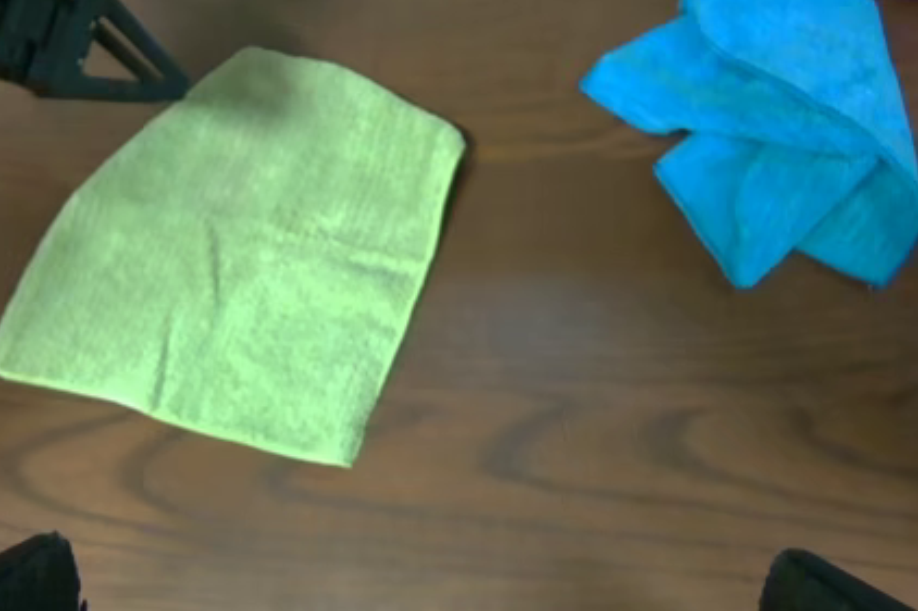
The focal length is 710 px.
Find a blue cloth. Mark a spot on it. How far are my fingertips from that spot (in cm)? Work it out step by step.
Where the fingertips would meet: at (414, 601), depth: about 9.5 cm
Blue cloth: at (762, 75), depth: about 45.6 cm
Ahead = object depth - fingertip depth = 45.6 - 9.5 = 36.1 cm
Right of the fingertips: about 22.6 cm
Down from the fingertips: about -20.9 cm
Straight-line distance = sqrt(ahead^2 + right^2 + down^2) = sqrt(36.1^2 + 22.6^2 + (-20.9)^2) = 47.4 cm
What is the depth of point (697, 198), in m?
0.442
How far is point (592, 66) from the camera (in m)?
0.509
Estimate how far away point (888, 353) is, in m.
0.396
